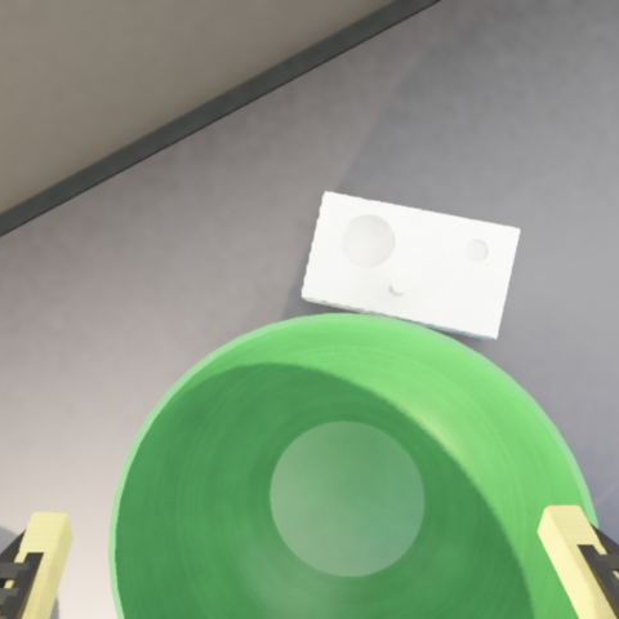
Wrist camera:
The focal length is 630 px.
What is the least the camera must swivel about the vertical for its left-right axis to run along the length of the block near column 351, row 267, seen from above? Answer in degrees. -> 13
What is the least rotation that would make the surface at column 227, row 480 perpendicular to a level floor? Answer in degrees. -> 45
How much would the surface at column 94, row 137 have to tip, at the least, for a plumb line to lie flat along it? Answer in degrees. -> 0
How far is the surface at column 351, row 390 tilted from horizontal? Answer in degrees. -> 41
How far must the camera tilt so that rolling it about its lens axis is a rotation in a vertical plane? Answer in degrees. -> 85
